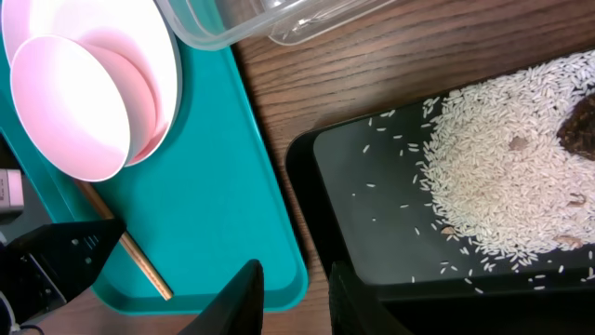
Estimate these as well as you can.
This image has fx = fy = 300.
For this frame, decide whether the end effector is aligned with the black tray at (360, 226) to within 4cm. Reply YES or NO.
NO
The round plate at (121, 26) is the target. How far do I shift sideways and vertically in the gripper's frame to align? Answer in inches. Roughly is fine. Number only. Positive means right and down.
(-6, -3)
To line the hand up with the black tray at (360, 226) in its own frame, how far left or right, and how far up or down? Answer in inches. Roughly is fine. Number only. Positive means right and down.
(2, 3)
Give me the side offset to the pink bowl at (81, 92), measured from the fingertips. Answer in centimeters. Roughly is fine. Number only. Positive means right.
-21
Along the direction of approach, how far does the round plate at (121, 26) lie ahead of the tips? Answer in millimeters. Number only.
208
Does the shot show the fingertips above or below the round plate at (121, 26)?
below
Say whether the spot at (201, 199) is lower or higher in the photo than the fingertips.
higher
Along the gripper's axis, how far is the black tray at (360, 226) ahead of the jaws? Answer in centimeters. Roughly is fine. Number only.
14
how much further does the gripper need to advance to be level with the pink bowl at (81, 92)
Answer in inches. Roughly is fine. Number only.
9
